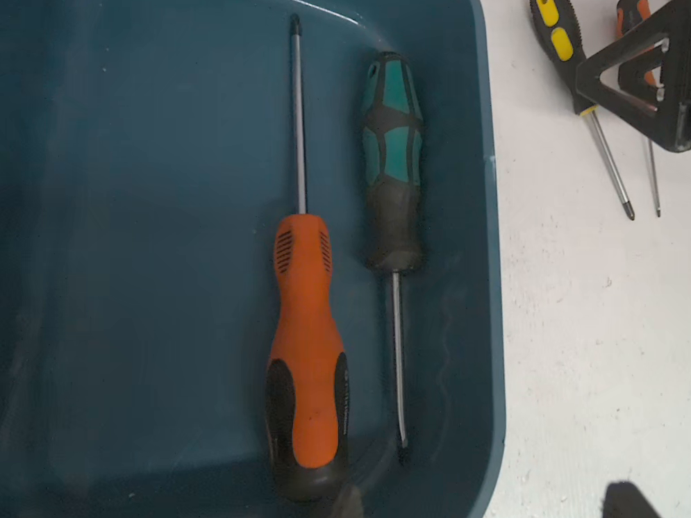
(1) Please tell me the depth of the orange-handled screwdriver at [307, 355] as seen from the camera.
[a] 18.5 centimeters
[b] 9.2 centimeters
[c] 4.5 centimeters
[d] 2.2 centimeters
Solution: a
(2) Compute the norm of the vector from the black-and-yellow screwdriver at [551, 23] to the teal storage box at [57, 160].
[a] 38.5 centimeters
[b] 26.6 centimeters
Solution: b
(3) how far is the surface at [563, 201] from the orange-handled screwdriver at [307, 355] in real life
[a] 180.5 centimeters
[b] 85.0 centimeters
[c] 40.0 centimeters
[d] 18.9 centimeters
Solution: d
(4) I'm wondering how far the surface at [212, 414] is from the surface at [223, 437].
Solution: 0.9 centimeters
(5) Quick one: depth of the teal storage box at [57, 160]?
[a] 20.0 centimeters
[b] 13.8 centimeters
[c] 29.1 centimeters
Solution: a
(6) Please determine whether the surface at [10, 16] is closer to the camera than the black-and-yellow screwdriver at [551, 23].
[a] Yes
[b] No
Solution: a
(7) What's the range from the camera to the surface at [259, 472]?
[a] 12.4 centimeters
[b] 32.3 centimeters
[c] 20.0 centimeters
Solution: c
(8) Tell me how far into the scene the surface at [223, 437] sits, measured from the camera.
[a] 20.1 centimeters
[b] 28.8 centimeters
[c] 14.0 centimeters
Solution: a
